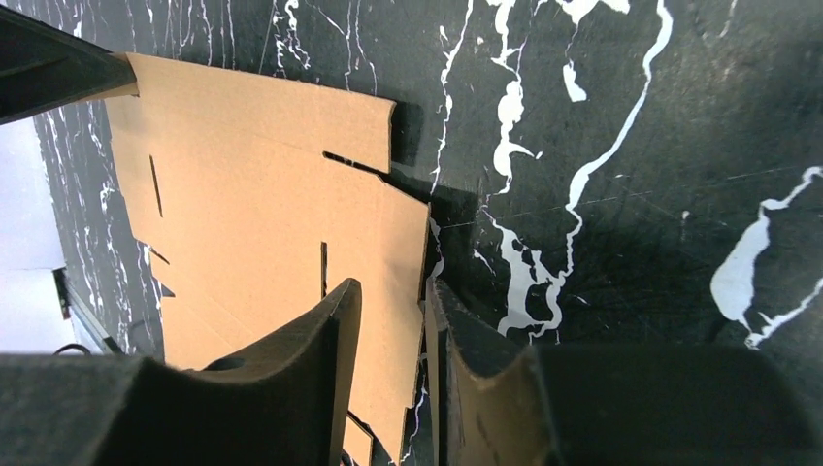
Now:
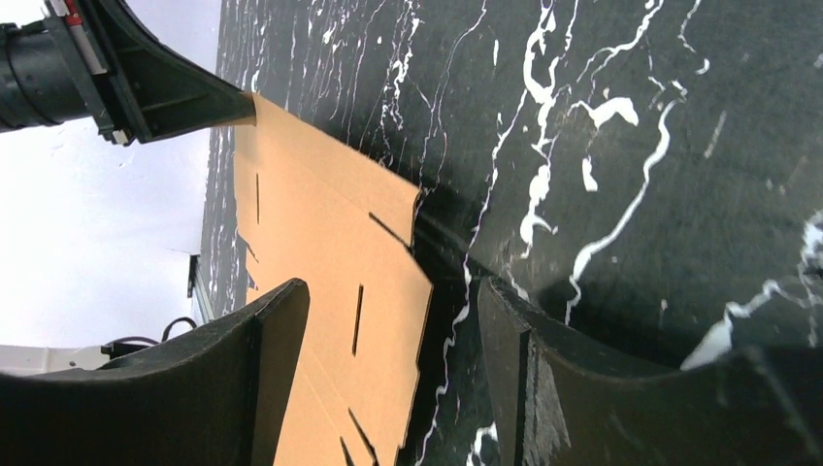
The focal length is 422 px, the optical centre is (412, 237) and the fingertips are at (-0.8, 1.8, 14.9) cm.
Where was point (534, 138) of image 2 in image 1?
[494, 50]
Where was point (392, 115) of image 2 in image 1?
[292, 51]
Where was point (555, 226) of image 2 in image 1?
[539, 151]
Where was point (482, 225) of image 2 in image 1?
[443, 166]
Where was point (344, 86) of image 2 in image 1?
[214, 26]
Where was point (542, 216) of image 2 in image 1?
[519, 141]
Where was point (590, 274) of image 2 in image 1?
[591, 197]
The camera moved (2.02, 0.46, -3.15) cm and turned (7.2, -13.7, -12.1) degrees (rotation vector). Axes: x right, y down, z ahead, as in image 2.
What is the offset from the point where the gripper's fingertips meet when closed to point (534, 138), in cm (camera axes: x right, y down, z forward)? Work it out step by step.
Same point in image 1: (494, 50)
Lens distortion: small
With the camera's turn undone = (494, 50) rotated by (-7.2, 13.7, 12.1) degrees = (634, 130)
Disparity in x = 634 - 534 = 100 px
Pixels from centre = 634 - 412 = 222 px
Depth = (focal length * move right - pixels from centre * move ahead) / disparity = (422 * 2.02 - 222 * (-3.15)) / 100 = (852.44 - (-699.3)) / 100 = 1551.74 / 100 = 15.5 cm
Right of the camera = (x - centre x) * depth / focal length = (534 - 412) * 15.5 / 422 = 4.5 cm
Down from the camera = (y - centre y) * depth / focal length = (138 - 237) * 15.5 / 422 = -3.6 cm
From the fingertips = (right, down, depth) - fingertips = (4.5, -3.6, 15.5) - (-0.8, 1.8, 14.9) = (5.3, -5.4, 0.6) cm
If I closed now, would that point be between the fingertips? no
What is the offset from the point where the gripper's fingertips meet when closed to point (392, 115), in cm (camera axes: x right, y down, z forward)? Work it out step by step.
Same point in image 1: (292, 51)
Lens distortion: small
With the camera's turn undone = (292, 51) rotated by (-7.2, 13.7, 12.1) degrees = (431, 106)
Disparity in x = 431 - 392 = 39 px
Pixels from centre = 431 - 412 = 19 px
Depth = (focal length * move right - pixels from centre * move ahead) / disparity = (422 * 2.02 - 19 * (-3.15)) / 39 = (852.44 - (-59.85)) / 39 = 912.29 / 39 = 23.4 cm
Right of the camera = (x - centre x) * depth / focal length = (392 - 412) * 23.4 / 422 = -1.1 cm
Down from the camera = (y - centre y) * depth / focal length = (115 - 237) * 23.4 / 422 = -6.8 cm
From the fingertips = (right, down, depth) - fingertips = (-1.1, -6.8, 23.4) - (-0.8, 1.8, 14.9) = (-0.3, -8.6, 8.5) cm
If I closed now, would that point be between the fingertips? no
